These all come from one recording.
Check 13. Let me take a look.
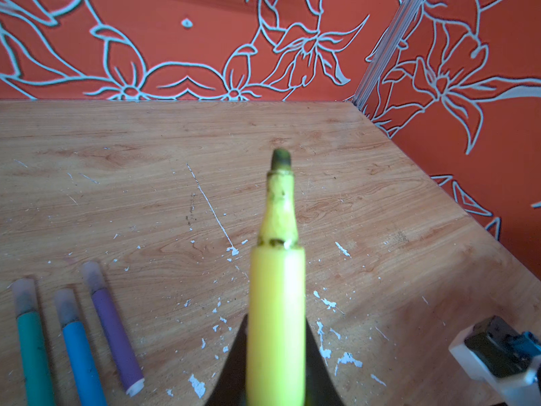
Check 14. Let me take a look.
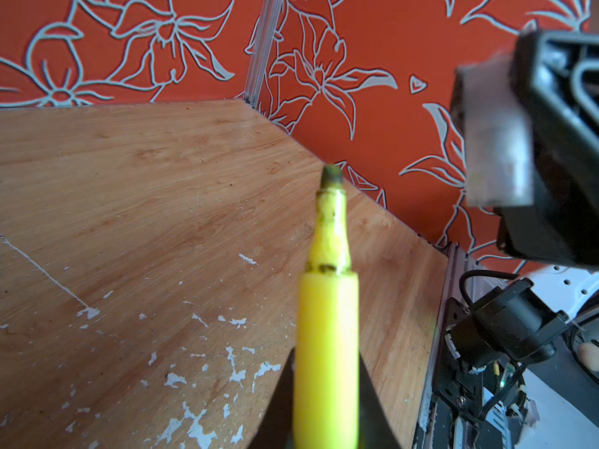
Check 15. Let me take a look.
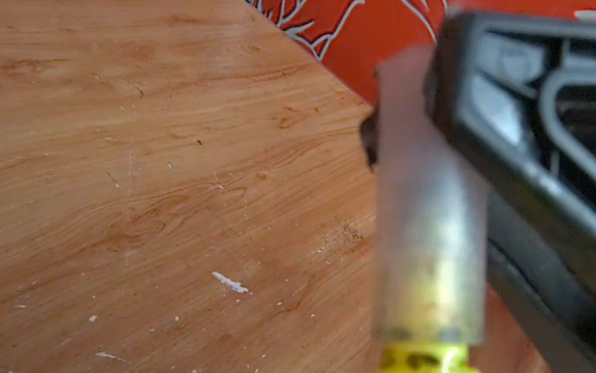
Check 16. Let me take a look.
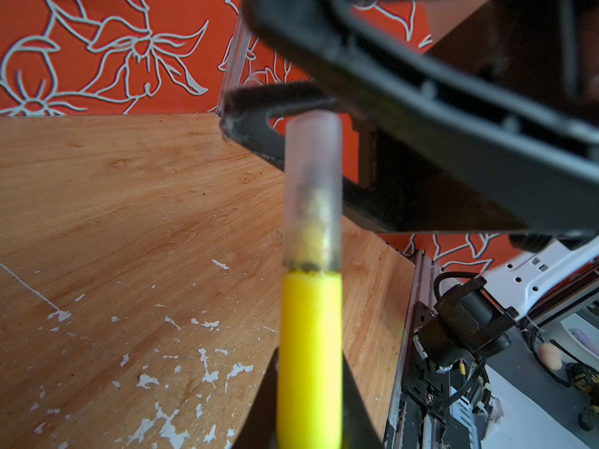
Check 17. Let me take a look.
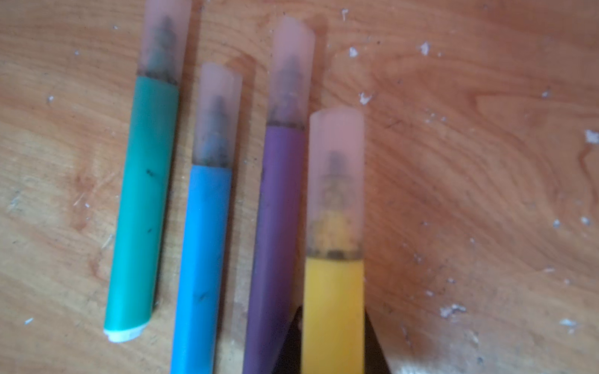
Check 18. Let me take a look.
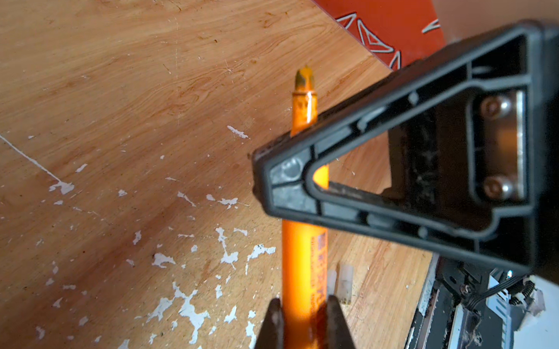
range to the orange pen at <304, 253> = 8.1 centimetres.
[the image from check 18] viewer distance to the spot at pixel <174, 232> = 26.0 centimetres.
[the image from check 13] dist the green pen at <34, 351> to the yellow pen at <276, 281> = 26.7 centimetres.
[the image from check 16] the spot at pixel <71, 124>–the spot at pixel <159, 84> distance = 22.9 centimetres.
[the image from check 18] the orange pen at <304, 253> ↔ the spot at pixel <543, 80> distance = 8.0 centimetres.
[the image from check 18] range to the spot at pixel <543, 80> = 6.4 centimetres.
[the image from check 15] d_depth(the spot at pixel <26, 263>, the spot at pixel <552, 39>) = 27.7 centimetres.
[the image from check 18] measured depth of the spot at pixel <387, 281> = 30.3 centimetres.
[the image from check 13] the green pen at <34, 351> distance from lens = 20.0 centimetres.
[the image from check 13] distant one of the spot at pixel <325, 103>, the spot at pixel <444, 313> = The spot at pixel <325, 103>.
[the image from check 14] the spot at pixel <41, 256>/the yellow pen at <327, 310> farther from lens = The spot at pixel <41, 256>.
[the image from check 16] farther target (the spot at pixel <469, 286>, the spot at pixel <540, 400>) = The spot at pixel <540, 400>.
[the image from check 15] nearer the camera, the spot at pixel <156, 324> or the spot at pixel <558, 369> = The spot at pixel <558, 369>.
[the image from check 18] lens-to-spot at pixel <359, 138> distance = 7.2 centimetres.
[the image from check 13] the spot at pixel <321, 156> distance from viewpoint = 51.2 centimetres.
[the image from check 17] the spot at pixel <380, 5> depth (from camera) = 9.3 centimetres.
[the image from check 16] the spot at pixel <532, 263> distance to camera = 32.5 centimetres.
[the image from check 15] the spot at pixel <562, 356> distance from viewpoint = 8.3 centimetres.
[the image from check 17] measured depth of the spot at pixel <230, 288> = 11.2 centimetres.
